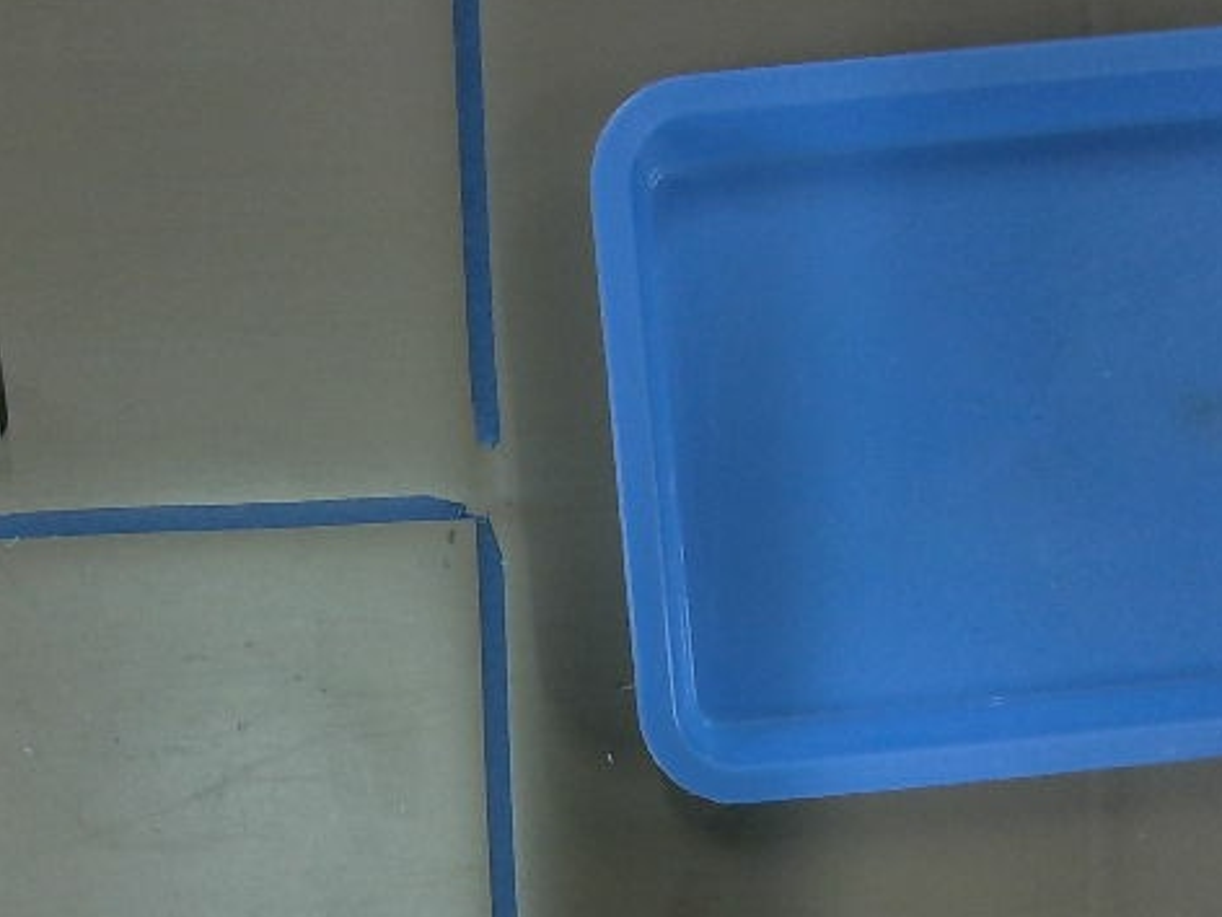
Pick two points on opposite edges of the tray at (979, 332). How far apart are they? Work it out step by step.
Real size ~ 26.5 cm
Opposite edges: (971, 50), (1035, 772)
Size in pixels = sqrt((1035 - 971)**2 + (772 - 50)**2) = 725 px
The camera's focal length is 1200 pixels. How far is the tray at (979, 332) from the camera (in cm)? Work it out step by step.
Distance from the camera = focal length * real size / size in pixels = 1200 * 26.5 / 725 = 43.9 cm
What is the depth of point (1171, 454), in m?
0.470
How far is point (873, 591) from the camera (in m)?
0.474
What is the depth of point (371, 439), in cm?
47.0
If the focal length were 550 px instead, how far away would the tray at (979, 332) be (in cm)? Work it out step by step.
Distance from the camera = focal length * real size / size in pixels = 550 * 26.5 / 725 = 20.1 cm
